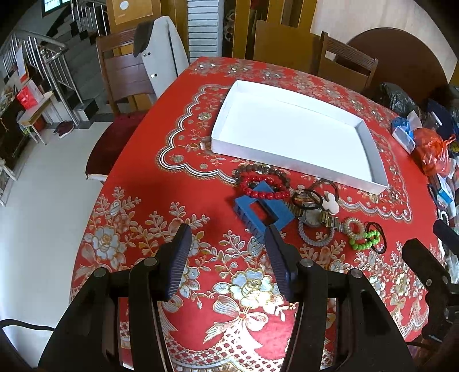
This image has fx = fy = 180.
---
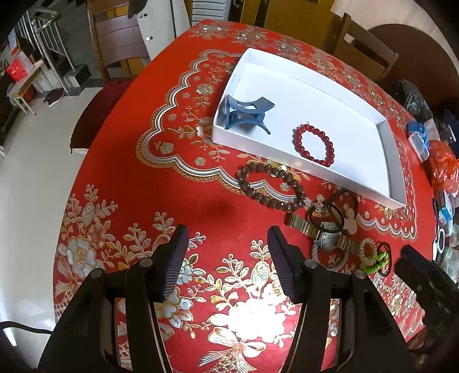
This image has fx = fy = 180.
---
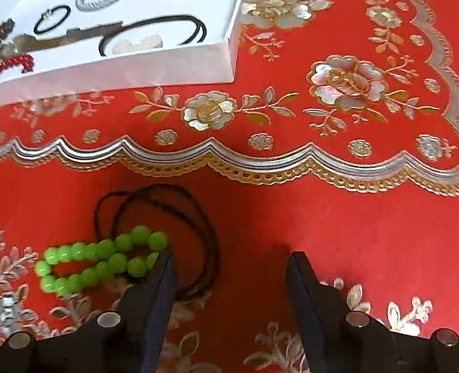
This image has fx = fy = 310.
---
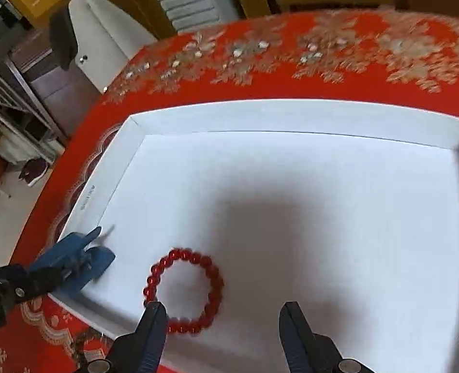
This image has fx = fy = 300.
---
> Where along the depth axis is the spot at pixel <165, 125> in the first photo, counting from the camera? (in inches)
12.2 inches
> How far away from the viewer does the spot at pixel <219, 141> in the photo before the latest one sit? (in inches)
6.4 inches
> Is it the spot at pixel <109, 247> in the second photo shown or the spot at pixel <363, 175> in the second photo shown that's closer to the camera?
the spot at pixel <109, 247> in the second photo shown
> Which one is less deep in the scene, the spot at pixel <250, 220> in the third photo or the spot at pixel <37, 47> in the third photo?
the spot at pixel <250, 220> in the third photo
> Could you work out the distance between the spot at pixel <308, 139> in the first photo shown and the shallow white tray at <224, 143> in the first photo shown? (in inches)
6.8 inches
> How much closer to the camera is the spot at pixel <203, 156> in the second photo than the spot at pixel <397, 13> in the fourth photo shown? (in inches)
5.5 inches
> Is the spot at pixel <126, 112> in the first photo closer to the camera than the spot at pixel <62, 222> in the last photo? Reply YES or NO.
NO
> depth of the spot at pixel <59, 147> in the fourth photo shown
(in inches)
76.9 inches
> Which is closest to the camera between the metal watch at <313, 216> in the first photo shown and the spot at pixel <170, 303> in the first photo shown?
the spot at pixel <170, 303> in the first photo shown
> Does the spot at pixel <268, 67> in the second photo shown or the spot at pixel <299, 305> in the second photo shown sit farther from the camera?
the spot at pixel <268, 67> in the second photo shown
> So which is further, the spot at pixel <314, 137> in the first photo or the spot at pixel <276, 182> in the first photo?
the spot at pixel <314, 137> in the first photo
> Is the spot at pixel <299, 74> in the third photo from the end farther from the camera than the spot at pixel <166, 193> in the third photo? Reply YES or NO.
YES
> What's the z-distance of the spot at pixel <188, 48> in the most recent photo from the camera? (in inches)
17.8 inches
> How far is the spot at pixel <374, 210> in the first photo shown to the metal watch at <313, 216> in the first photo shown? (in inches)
6.2 inches
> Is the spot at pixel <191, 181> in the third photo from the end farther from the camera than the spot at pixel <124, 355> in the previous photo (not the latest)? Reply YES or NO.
YES
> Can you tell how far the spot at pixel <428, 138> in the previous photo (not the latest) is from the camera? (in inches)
5.7 inches
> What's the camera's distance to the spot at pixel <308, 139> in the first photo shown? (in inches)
12.1 inches
